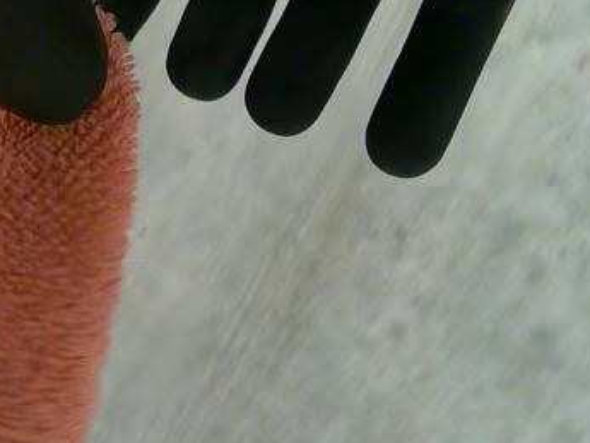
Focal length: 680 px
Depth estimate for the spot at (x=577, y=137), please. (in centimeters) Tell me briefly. 56.0 centimeters, roughly.
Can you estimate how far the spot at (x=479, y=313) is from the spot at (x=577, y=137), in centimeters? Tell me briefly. Roughly 15.9 centimeters.
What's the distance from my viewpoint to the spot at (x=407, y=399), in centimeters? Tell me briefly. I'd estimate 55.8 centimeters.
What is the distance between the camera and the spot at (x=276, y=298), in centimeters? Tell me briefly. Roughly 59.5 centimeters from the viewpoint.
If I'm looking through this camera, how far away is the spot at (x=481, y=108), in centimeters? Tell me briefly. Roughly 58.2 centimeters.
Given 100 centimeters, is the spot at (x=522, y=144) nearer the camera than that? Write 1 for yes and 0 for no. 1
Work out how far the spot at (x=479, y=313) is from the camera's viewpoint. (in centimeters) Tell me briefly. I'd estimate 55.6 centimeters.
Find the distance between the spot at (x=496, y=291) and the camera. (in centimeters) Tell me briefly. Close to 55.6 centimeters.
